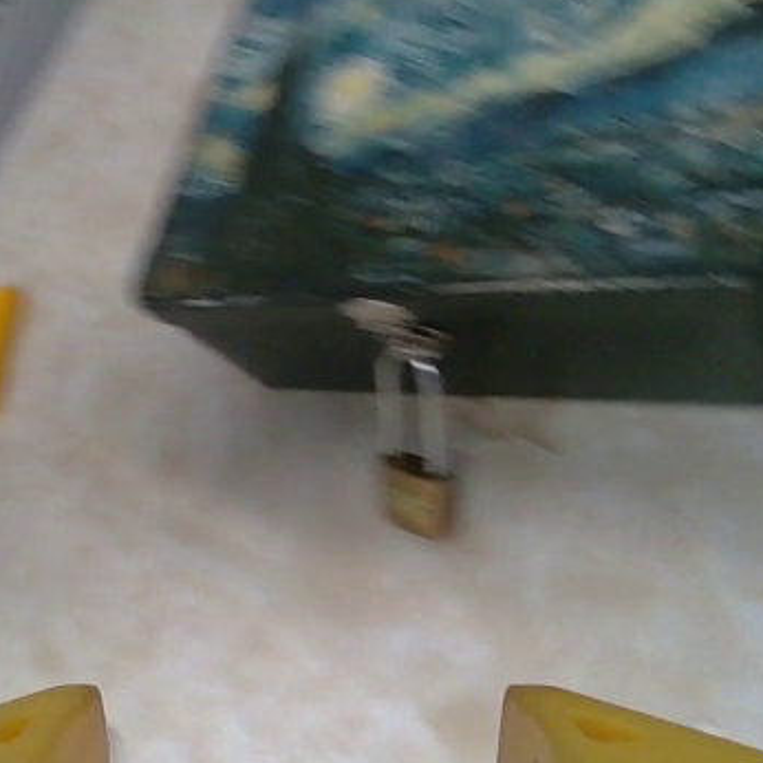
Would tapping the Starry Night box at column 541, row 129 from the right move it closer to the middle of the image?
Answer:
yes
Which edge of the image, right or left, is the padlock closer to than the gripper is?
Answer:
right
